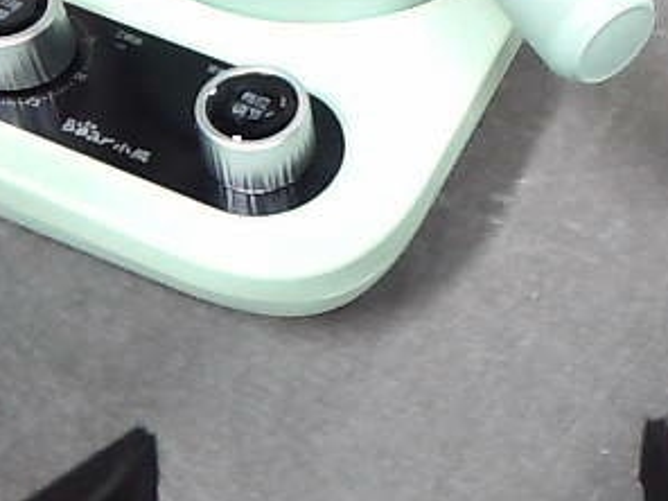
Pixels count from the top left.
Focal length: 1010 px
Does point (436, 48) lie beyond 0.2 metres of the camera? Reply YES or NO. YES.
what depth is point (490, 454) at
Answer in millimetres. Depth: 309 millimetres.
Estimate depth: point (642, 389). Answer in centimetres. 31.9 centimetres.
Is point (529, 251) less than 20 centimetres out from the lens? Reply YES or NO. NO.
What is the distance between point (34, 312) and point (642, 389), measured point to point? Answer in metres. Just about 0.198 metres.
